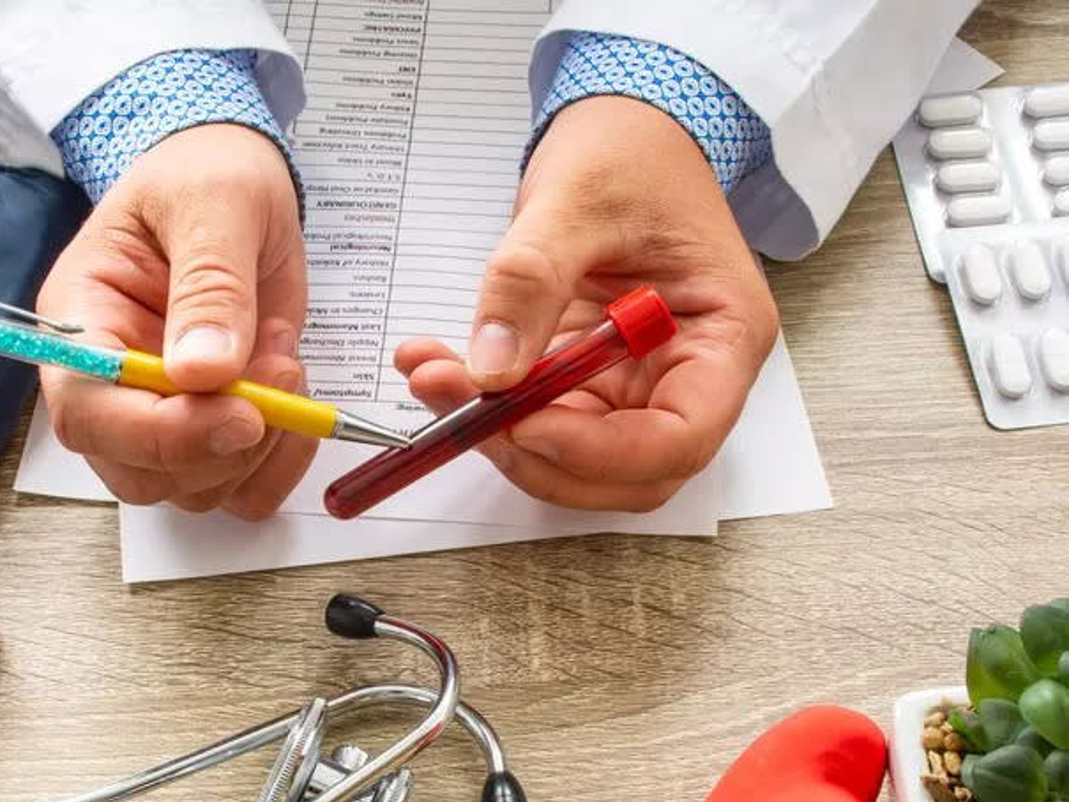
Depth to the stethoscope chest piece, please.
Close to 55.0 cm.
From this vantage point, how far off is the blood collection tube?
Depth: 59.0 cm.
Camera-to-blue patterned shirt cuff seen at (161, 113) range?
That's 65.3 cm.
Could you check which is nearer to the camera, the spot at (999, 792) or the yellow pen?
Pretty sure it's the spot at (999, 792).
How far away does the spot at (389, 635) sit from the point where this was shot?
The depth is 59.0 cm.
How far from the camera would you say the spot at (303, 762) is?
It's roughly 55.2 cm from the lens.
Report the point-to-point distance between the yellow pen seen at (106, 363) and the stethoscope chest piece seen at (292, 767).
Looks like 12.0 cm.
